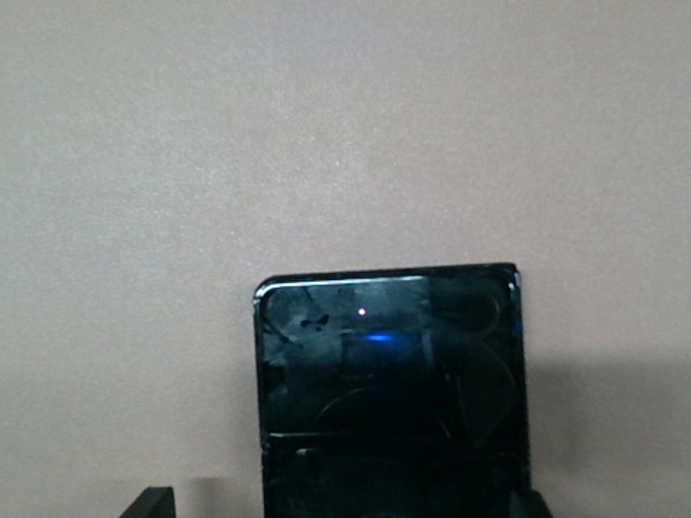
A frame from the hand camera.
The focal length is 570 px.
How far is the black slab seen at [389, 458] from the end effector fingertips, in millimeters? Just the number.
25
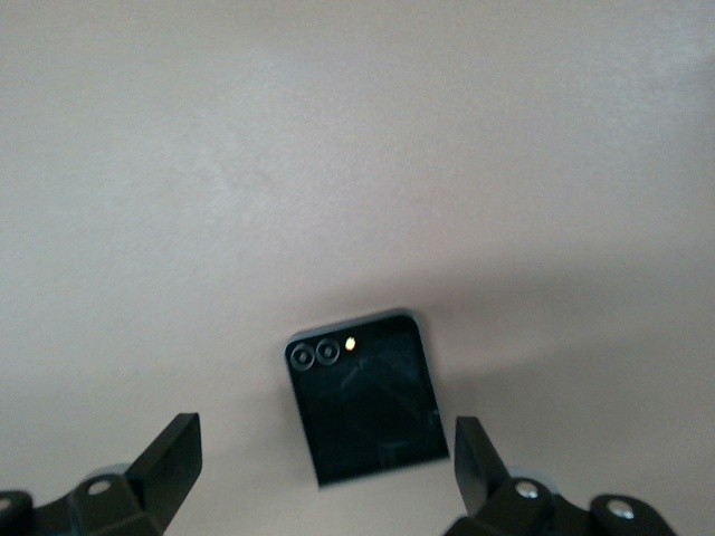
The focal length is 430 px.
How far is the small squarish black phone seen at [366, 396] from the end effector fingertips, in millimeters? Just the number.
73
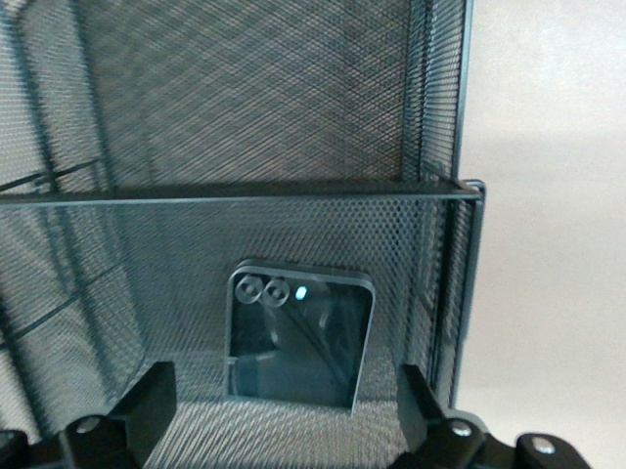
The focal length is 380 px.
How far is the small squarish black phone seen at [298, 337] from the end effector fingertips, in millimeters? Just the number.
30
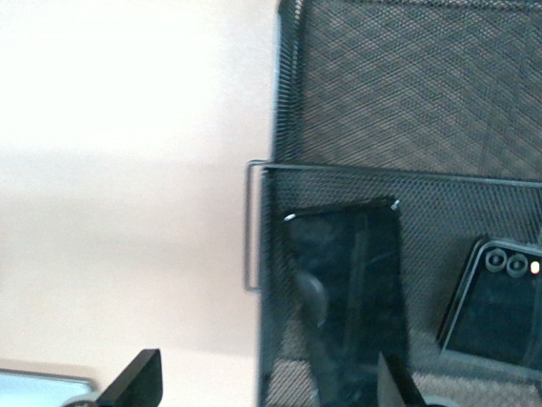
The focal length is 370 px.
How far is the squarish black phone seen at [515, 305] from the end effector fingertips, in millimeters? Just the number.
161
